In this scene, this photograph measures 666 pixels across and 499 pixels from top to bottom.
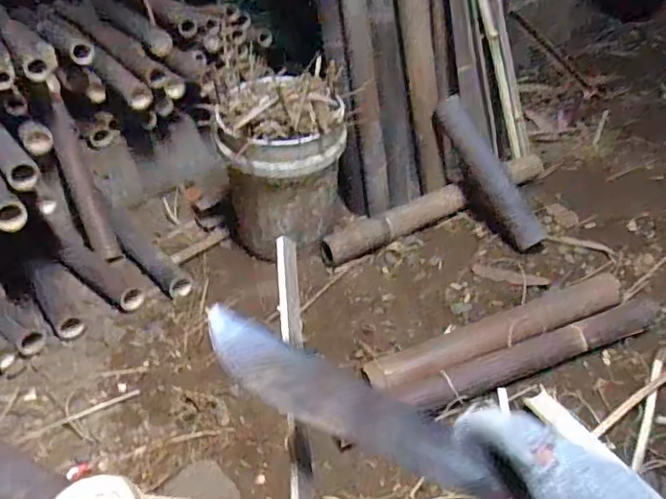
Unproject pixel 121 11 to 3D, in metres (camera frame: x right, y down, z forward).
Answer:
(-0.684, -0.768, 1.779)

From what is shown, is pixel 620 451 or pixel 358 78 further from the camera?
pixel 358 78

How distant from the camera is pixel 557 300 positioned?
4.037ft

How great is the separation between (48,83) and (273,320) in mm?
871

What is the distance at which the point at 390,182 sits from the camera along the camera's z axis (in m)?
1.492

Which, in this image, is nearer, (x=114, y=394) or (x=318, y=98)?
(x=114, y=394)

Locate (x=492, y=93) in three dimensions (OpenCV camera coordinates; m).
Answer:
(0.461, -0.450, 1.586)

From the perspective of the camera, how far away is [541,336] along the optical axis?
109.2cm

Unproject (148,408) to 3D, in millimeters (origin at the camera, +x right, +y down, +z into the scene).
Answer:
(-362, 311, 1078)

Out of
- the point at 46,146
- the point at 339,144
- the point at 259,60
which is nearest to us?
the point at 339,144

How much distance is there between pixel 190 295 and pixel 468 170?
84.6 cm

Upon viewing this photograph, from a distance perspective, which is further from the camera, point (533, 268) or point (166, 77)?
point (166, 77)

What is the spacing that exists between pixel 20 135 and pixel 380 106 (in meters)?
0.934

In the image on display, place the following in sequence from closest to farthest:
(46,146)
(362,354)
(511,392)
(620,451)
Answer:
(620,451) → (511,392) → (362,354) → (46,146)

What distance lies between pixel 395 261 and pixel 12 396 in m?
0.897

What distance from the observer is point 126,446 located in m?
1.003

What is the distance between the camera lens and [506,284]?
1.287m

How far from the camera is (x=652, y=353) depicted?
1.073 metres

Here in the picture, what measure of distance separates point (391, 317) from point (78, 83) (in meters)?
1.088

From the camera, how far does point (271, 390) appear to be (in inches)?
11.57

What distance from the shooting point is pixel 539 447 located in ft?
1.038

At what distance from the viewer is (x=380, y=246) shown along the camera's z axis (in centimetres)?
141.8

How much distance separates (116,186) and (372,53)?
865 millimetres
